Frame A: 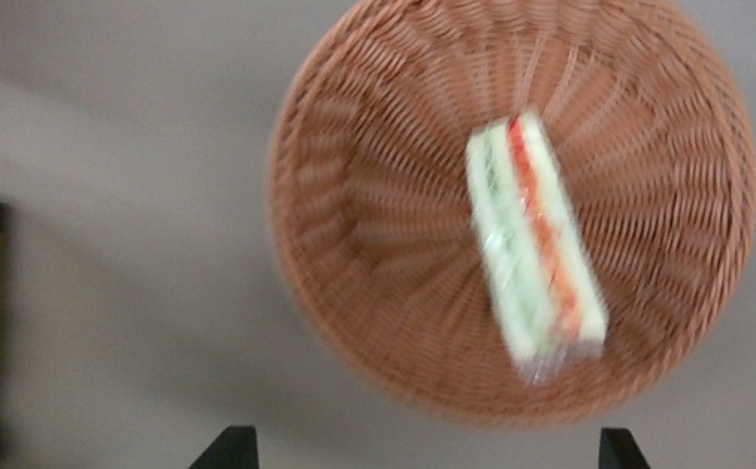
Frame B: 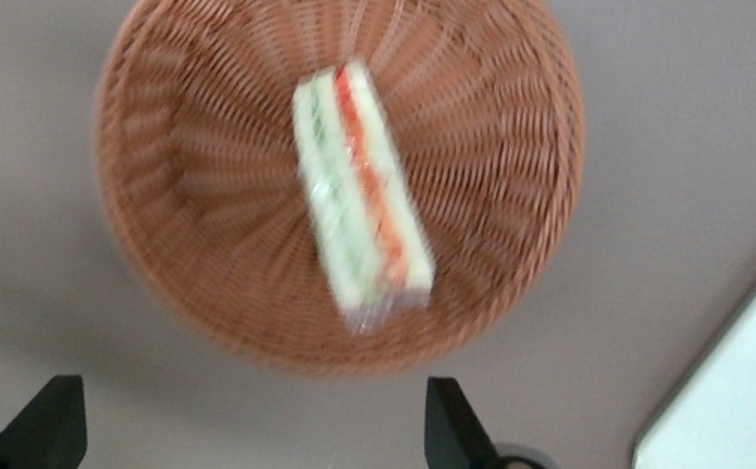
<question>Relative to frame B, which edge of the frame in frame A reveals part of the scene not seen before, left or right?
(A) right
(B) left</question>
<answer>B</answer>
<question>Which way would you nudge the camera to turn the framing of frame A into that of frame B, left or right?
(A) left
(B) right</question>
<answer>B</answer>
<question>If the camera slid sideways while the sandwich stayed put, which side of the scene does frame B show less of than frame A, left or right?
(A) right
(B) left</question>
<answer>B</answer>
